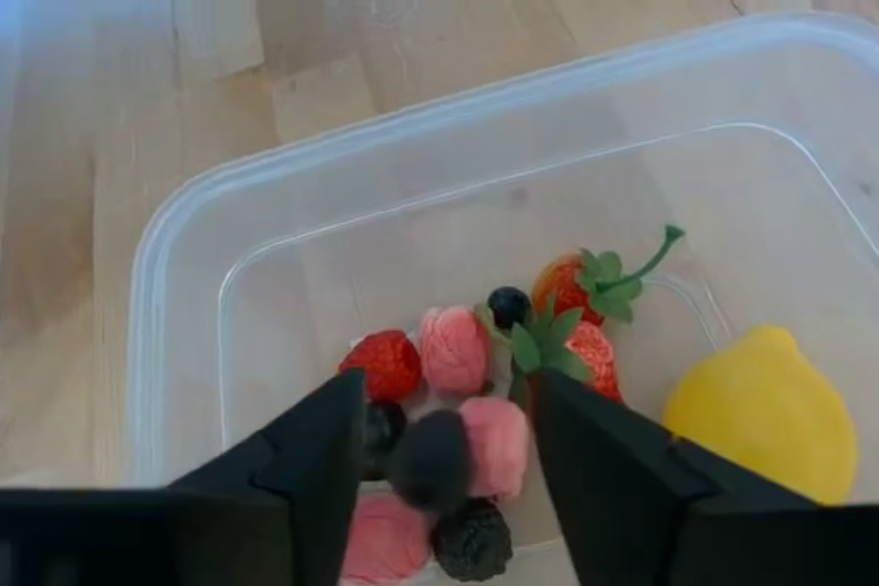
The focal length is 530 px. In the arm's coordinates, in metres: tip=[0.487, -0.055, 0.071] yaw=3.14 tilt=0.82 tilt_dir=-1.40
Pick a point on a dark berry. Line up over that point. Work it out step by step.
Dark berry: pixel (430, 459)
Where the gripper would land: (471, 434)
Error right in the picture ≈ -0.011 m
Error up in the picture ≈ -0.007 m
Picture right, in the arm's axes = (cos(yaw), sin(yaw)) = (cos(3.14), sin(3.14)) = (-1.000, 0.002)
Picture up, in the arm's axes = (-sin(yaw), cos(yaw)) = (-0.002, -1.000)
Move = error right * picture right + error up * picture up = -0.011 * (-1.000, 0.002) + (-0.007) * (-0.002, -1.000) = (0.011, 0.007) m
New position = tip + move = (0.487, -0.055) + (0.011, 0.007) = (0.498, -0.048) m
Length of the move = sqrt(0.011^2 + 0.007^2) = 0.013 m
Lined up before the move (within 0.02 m)? 0.013 < 0.02, so yes
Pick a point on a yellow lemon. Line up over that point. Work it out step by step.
Yellow lemon: pixel (767, 406)
Where the gripper would land: (471, 434)
Error right in the picture ≈ 0.077 m
Error up in the picture ≈ 0.002 m
Picture right, in the arm's axes = (cos(yaw), sin(yaw)) = (cos(3.14), sin(3.14)) = (-1.000, 0.002)
Picture up, in the arm's axes = (-sin(yaw), cos(yaw)) = (-0.002, -1.000)
Move = error right * picture right + error up * picture up = 0.077 * (-1.000, 0.002) + 0.002 * (-0.002, -1.000) = (-0.077, -0.002) m
New position = tip + move = (0.487, -0.055) + (-0.077, -0.002) = (0.410, -0.057) m
Length of the move = sqrt((-0.077)^2 + (-0.002)^2) = 0.077 m
Lined up before the move (within 0.02 m)? 0.077 >= 0.02, so no
